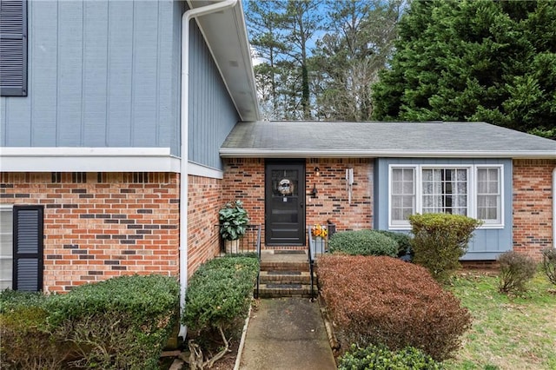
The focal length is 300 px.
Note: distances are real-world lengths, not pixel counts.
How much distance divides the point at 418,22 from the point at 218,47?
56.8 feet

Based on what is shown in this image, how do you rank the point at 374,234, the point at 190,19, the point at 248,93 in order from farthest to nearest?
the point at 248,93 > the point at 374,234 > the point at 190,19

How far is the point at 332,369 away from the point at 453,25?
56.3 ft

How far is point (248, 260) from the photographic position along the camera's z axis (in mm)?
4973

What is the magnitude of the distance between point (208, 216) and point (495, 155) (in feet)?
22.3

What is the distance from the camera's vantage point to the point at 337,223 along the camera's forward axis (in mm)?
7570

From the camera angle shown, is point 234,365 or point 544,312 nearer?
point 234,365

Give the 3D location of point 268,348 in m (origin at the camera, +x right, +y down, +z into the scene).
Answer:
(-0.12, 2.16, 3.93)

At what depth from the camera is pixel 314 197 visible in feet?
24.9

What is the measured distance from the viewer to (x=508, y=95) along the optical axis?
13586 mm

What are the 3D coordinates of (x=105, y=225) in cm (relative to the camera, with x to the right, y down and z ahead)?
(-212, 50, 366)

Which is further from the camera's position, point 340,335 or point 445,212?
point 445,212

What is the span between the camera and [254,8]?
1942cm

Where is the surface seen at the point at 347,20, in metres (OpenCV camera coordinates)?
(4.66, -10.97, 19.86)

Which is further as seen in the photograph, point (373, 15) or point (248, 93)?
point (373, 15)

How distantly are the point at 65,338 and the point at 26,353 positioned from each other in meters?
0.37

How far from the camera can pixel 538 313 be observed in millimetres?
4926

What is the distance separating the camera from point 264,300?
17.8 ft

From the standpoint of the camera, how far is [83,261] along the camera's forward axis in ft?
12.0

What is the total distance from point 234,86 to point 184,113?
13.5ft

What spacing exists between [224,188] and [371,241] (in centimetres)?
372

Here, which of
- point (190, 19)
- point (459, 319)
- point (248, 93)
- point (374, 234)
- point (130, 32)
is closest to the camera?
point (459, 319)

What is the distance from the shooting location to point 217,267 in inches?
183
